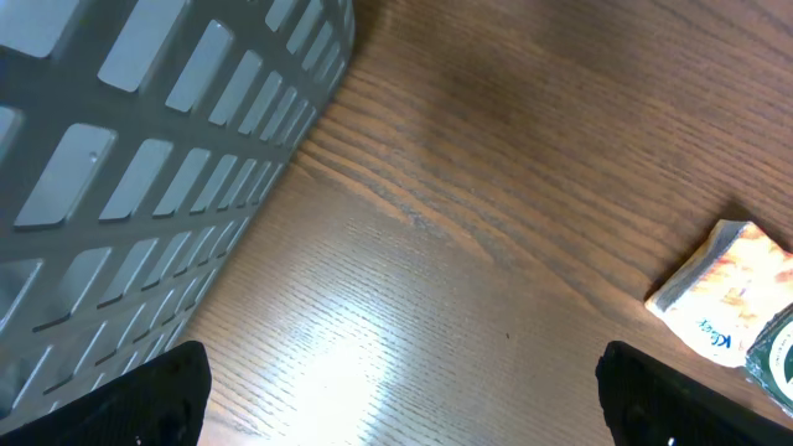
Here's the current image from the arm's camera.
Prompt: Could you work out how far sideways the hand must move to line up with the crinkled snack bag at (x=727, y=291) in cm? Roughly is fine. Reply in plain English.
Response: It comes to 19cm right.

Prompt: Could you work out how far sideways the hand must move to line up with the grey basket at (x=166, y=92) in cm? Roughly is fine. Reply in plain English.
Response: It comes to 7cm left.

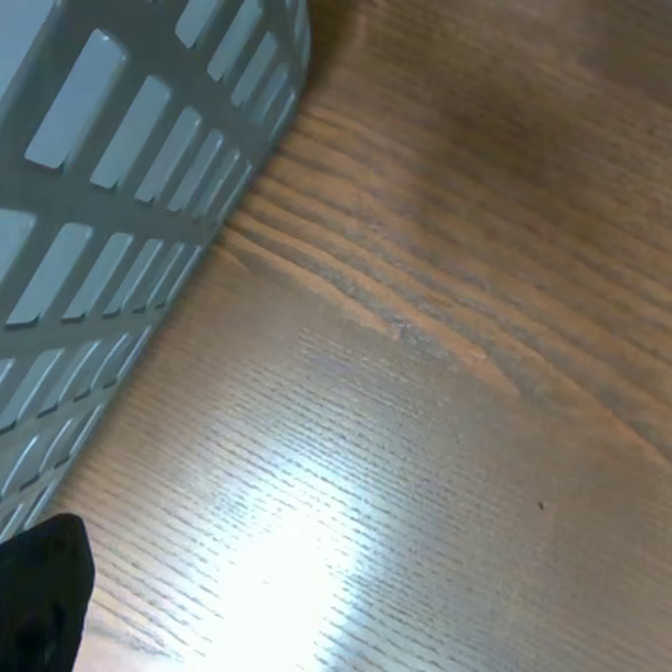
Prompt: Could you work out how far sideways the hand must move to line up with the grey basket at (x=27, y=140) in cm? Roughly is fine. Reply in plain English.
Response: It comes to 7cm left.

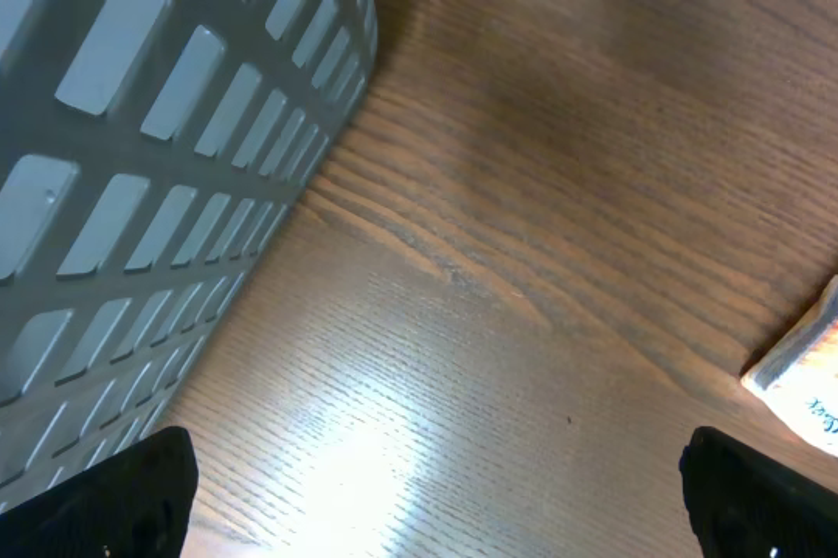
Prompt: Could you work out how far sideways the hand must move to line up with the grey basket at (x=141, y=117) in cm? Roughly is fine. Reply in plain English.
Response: It comes to 7cm left.

